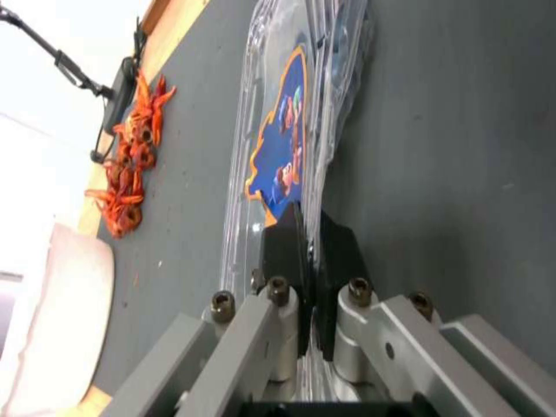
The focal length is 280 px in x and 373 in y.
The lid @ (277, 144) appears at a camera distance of 6.1 in.
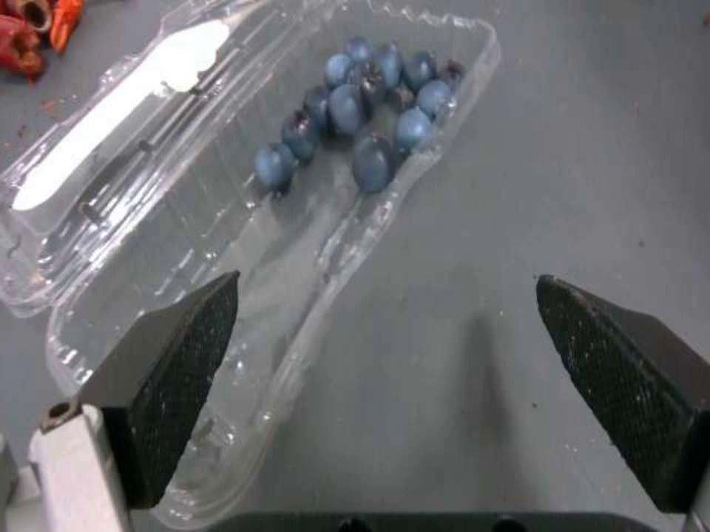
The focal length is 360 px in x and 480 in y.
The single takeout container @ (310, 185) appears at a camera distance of 7.4 in.
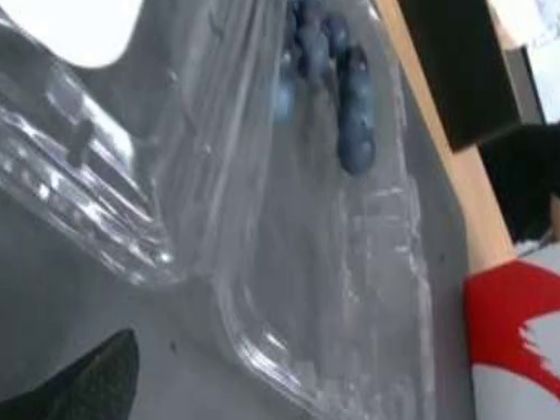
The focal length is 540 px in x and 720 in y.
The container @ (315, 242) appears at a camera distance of 9.9 in.
